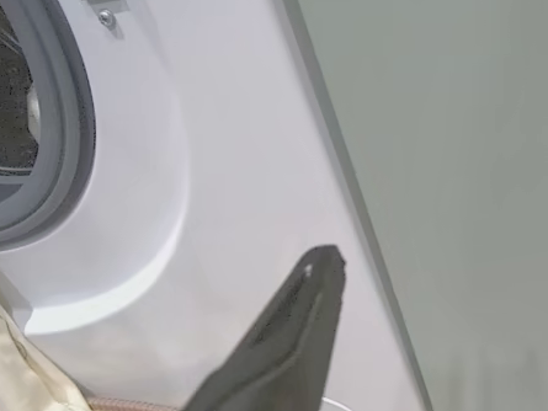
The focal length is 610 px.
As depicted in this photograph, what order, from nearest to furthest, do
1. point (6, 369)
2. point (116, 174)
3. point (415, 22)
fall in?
point (415, 22) → point (116, 174) → point (6, 369)

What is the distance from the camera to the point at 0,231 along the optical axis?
1.651ft

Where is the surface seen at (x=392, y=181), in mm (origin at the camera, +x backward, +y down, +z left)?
(-339, -13, -64)

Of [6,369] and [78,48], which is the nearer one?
[78,48]

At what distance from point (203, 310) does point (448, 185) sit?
0.213m

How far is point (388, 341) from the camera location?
437mm

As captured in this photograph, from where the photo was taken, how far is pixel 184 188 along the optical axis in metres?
0.395

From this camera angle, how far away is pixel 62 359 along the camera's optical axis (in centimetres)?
56.1

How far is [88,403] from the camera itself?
0.582 m

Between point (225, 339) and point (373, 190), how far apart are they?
19.2 cm

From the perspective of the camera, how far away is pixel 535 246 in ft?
1.116

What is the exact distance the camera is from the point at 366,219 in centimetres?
37.7

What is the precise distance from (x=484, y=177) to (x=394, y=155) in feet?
0.169

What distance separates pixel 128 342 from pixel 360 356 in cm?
17.9

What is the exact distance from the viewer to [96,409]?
0.577 m

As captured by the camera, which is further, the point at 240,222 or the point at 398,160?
the point at 240,222

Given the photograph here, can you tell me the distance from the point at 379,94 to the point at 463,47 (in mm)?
51

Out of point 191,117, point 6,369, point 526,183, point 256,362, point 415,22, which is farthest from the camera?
point 6,369

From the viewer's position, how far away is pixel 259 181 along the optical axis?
0.369 metres

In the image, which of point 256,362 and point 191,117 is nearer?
point 256,362

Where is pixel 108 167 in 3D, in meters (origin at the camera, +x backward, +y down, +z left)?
(-0.425, -0.024, 0.099)

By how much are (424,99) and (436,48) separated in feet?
0.094

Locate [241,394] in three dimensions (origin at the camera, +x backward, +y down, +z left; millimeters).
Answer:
(-78, 23, 4)
